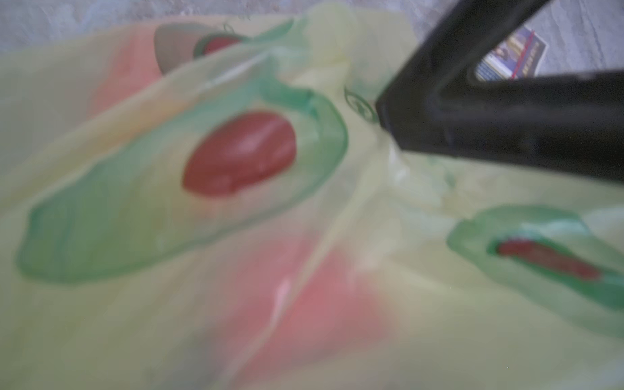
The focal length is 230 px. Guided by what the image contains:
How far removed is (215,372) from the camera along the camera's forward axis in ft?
0.250

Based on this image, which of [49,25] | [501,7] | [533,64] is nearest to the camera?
[501,7]

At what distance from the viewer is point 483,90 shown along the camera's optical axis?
6.4 cm

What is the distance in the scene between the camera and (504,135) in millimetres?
61

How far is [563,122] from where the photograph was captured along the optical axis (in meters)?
0.054

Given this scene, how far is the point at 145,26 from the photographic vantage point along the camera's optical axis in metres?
0.138

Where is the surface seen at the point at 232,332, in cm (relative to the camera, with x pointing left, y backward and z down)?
(4.2, -11.6, 6.8)

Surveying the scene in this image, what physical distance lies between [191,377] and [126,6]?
18.9cm

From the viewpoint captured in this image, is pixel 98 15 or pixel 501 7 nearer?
pixel 501 7

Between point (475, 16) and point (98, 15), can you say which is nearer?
point (475, 16)

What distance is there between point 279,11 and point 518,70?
20.7 cm

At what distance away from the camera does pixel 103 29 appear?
0.429 feet

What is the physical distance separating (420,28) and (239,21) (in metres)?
0.144

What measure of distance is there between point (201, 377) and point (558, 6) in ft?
1.336

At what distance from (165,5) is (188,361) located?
0.194 m

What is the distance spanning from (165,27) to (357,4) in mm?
137

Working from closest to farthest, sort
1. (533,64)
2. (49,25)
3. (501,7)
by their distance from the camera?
1. (501,7)
2. (49,25)
3. (533,64)

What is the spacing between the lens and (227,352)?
113 mm

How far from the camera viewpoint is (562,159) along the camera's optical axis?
0.055 meters

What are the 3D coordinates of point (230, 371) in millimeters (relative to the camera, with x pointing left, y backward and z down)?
(41, -109, 83)

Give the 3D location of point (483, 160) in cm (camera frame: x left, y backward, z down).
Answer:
(-4.9, -6.6, -0.9)

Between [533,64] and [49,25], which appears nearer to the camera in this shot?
[49,25]

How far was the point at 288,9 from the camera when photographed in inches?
6.42
